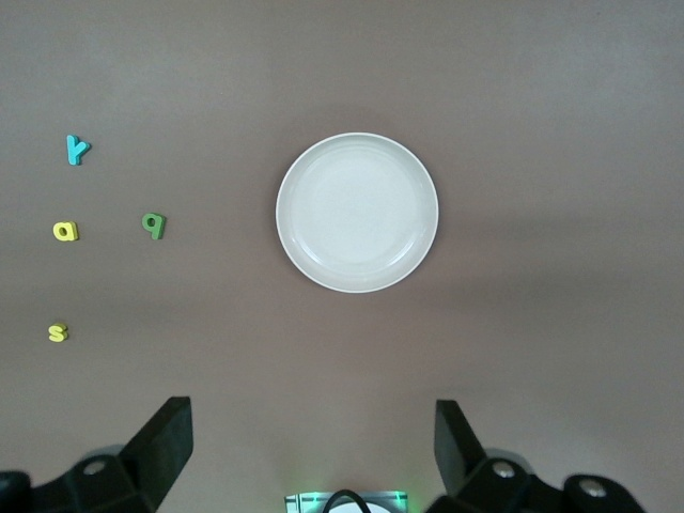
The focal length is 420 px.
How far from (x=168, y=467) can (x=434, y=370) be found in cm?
51.0

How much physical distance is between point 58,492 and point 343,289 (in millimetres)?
443

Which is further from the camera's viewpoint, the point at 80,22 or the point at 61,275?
the point at 61,275

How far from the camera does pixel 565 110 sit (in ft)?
1.62

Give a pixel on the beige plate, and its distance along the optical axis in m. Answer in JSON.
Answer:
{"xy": [357, 212], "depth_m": 0.524}

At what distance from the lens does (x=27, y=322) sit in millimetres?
572

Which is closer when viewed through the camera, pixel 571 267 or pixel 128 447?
pixel 128 447

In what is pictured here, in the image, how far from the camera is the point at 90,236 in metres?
0.54

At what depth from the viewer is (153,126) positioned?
1.629ft

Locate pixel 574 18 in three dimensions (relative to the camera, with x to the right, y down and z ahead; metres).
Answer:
(0.261, -0.272, 0.465)

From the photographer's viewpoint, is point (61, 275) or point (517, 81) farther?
point (61, 275)

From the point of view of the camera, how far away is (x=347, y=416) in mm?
618

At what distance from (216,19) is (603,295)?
1.976ft

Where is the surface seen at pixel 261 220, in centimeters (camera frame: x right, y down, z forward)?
(-10.7, -4.8, 53.1)

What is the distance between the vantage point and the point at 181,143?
50.2 cm

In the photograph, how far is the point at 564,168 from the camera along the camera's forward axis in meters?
0.51

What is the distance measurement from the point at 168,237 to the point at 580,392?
62.6 cm

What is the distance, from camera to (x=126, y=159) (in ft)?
1.67
